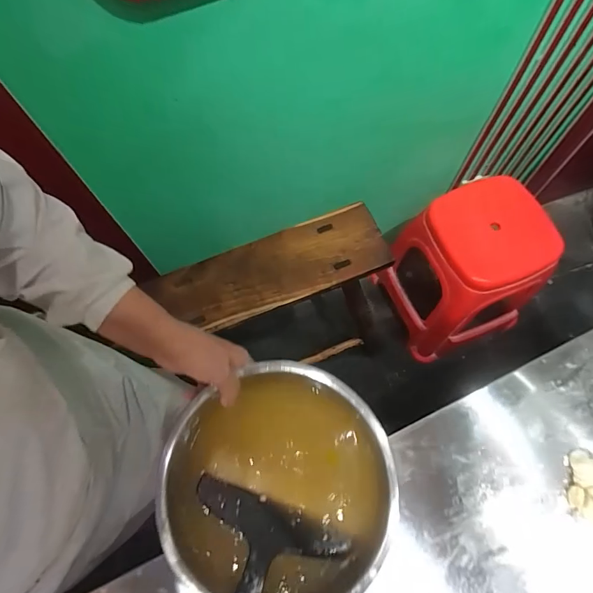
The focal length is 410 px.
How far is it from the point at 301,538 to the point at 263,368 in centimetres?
18.6

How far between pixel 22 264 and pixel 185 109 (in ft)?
1.641

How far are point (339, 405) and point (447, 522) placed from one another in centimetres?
22.3

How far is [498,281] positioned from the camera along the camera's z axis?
101.2 cm

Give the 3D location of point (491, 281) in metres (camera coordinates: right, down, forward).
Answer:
(0.476, -0.037, 1.005)

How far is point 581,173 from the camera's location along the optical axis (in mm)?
1617

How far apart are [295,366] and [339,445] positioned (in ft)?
0.359

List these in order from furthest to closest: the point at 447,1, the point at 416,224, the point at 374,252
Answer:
the point at 416,224 > the point at 374,252 > the point at 447,1

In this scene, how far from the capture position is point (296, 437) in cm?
48.9

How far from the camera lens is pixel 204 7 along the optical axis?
548 millimetres

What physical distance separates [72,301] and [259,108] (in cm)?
59.2

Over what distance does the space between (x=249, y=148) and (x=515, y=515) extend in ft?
2.719

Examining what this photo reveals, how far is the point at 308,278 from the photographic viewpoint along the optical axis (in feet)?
2.849

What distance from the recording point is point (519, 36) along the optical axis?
0.774 m

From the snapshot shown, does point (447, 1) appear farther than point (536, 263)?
No

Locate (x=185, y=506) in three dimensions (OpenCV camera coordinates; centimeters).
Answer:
(-12.5, 23.7, 46.4)

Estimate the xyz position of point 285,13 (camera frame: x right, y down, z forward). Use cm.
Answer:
(-1.6, -42.2, 61.2)

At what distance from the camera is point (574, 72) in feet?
3.018

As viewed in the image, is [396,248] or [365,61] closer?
[365,61]

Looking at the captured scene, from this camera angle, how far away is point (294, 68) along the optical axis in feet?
2.441

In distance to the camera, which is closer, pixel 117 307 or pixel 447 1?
pixel 117 307

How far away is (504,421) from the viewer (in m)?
0.579

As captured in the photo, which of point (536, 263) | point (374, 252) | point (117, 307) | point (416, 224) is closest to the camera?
point (117, 307)
